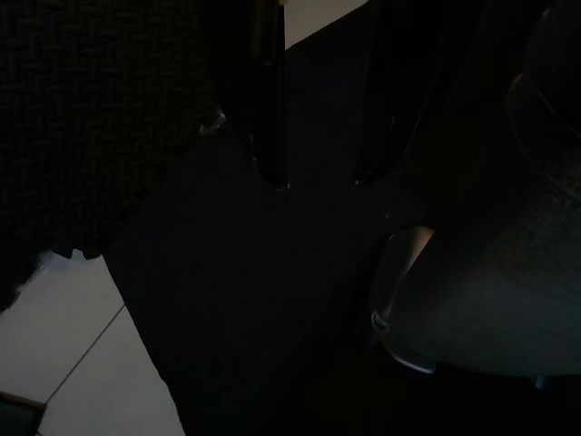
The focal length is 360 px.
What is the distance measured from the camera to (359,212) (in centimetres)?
57.8

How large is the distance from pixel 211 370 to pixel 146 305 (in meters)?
0.15

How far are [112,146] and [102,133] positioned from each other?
0.03 meters

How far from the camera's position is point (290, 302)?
0.55 meters

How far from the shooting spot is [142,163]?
1.998 ft

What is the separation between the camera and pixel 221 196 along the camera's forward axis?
24.52 inches

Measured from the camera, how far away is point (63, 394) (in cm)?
57.2

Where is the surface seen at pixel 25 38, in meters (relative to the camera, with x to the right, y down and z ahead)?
(-0.320, -0.222, 0.431)

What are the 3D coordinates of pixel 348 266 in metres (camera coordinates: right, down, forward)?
(0.089, 0.068, 0.554)

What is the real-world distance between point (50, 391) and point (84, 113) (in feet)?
1.48

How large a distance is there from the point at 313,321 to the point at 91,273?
39.9cm

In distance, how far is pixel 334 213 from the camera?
1.918 feet

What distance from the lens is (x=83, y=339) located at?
599 mm

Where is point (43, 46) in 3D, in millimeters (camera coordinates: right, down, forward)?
(-309, -219, 445)

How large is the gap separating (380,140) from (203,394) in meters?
0.55

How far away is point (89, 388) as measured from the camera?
1.876 ft

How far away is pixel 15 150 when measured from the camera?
46.2 cm

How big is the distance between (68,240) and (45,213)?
0.07 m
